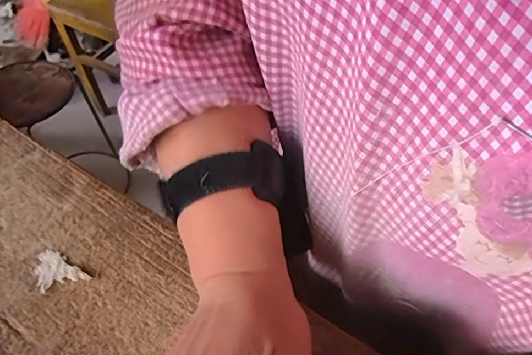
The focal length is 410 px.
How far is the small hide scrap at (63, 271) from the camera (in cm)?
29.0
